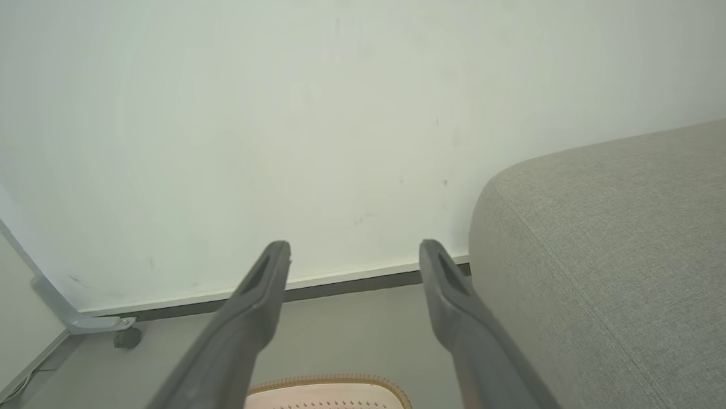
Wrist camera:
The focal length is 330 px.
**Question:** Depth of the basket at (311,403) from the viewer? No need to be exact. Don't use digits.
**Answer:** Forty-seven centimetres

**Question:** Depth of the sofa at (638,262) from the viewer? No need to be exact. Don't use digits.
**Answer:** Twenty-seven centimetres

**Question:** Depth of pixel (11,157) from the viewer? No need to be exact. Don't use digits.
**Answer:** Seventy-two centimetres

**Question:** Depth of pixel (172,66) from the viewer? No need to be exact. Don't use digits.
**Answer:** Sixty-three centimetres

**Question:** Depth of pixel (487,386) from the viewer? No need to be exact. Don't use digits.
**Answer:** Six centimetres

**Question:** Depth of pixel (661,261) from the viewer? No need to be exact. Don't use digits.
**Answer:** Twenty-six centimetres

